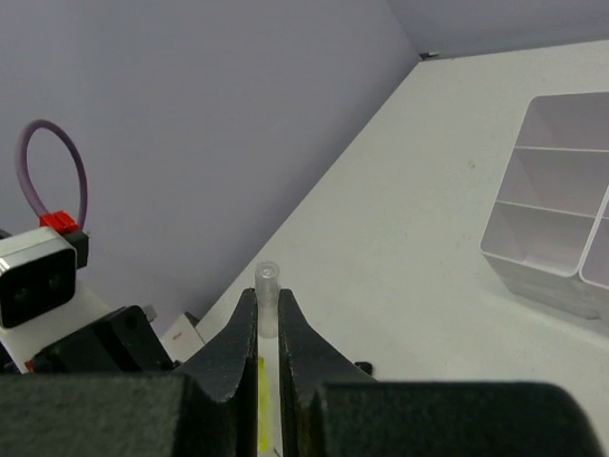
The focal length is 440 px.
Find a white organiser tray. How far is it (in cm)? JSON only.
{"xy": [552, 241], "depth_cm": 41.4}
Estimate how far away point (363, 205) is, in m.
0.724
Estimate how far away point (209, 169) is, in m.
0.810
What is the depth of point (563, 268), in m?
0.429
